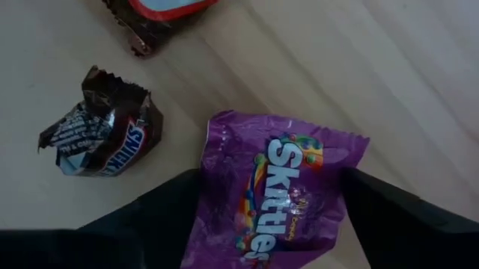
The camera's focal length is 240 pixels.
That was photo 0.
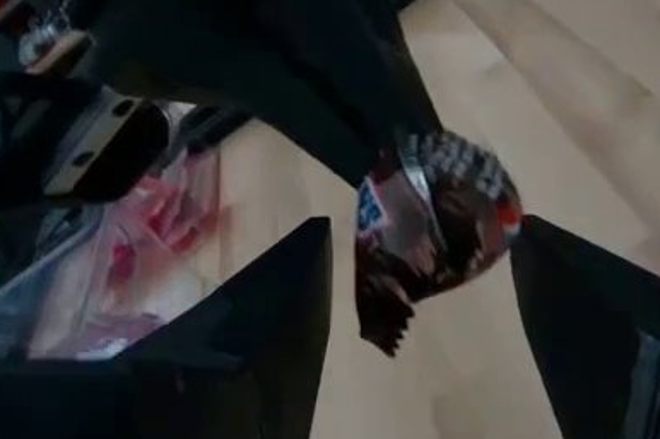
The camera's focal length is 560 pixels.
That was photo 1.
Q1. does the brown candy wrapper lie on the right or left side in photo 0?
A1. left

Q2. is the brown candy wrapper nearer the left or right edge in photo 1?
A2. right

